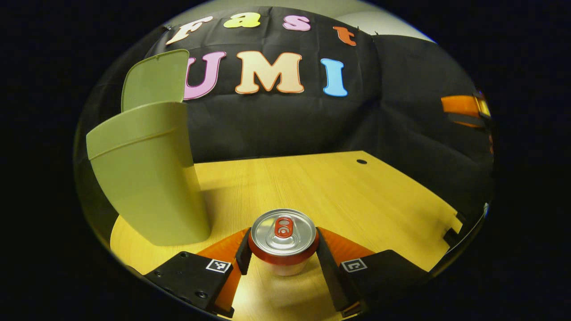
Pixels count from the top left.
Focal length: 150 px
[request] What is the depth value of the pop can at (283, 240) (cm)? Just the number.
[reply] 10.4
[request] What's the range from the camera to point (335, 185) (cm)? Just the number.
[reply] 42.5
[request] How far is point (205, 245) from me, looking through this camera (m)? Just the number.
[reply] 0.201
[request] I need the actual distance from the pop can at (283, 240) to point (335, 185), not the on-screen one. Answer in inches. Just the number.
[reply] 14.1
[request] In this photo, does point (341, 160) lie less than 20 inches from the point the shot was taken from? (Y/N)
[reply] N
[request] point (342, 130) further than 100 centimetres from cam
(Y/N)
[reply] N
